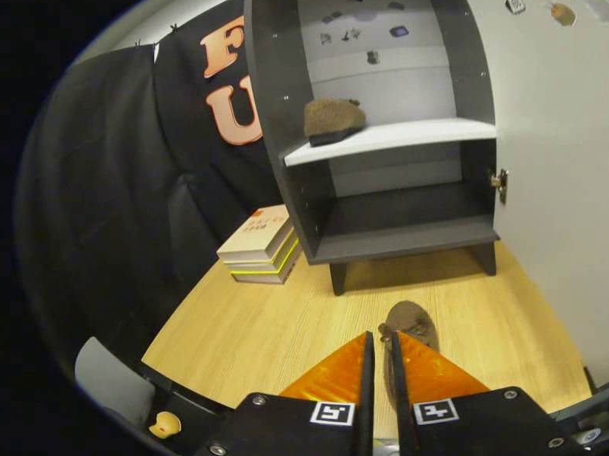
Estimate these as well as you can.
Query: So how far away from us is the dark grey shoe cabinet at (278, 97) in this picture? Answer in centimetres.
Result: 36.0 centimeters
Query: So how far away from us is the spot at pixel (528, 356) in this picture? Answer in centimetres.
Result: 20.9 centimeters
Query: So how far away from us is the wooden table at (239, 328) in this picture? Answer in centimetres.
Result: 50.1 centimeters
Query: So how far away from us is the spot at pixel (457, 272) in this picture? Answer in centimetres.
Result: 43.5 centimeters
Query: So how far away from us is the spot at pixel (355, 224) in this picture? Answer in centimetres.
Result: 50.6 centimeters
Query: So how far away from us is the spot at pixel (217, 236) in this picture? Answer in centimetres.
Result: 112.7 centimeters
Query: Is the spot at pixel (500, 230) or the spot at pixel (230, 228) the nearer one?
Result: the spot at pixel (500, 230)
